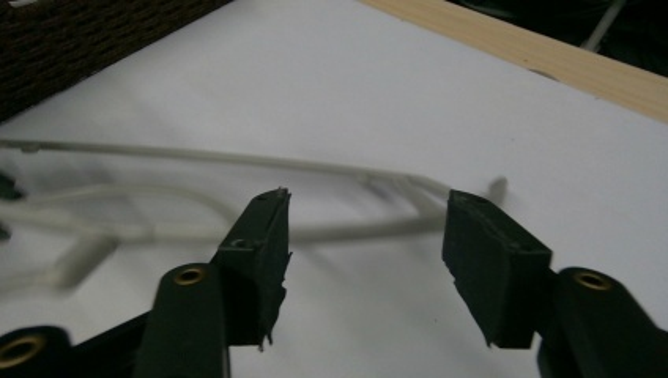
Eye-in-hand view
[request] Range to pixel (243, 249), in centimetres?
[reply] 7.2 cm
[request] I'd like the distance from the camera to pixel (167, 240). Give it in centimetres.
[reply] 23.6 cm
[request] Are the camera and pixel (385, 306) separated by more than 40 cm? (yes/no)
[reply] no
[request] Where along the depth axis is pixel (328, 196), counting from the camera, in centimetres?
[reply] 24.9 cm
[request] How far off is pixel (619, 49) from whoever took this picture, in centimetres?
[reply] 141.9 cm
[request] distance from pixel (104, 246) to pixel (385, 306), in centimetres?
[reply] 19.4 cm
